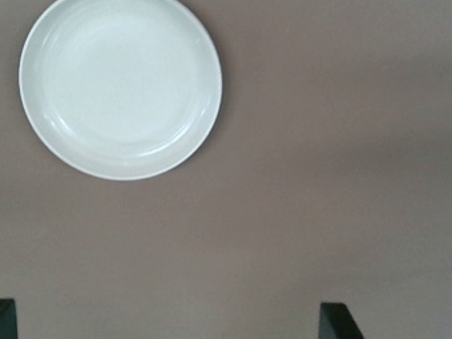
### Tell me the horizontal and vertical moves to align the end effector with the spot at (121, 80). Use mm. Number only. Use signs: + is right and up.
[-72, 65]

### How far should the end effector advance along its axis to be level with the spot at (121, 80) in mm? Number only.
368

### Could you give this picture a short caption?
Plate on a plain brownish surface

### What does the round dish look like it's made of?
It looks like glazed ceramic, though it could be a glossy plastic.

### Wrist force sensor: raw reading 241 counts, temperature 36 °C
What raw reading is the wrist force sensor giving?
241 counts

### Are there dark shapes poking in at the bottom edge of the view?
Yes, two of them.

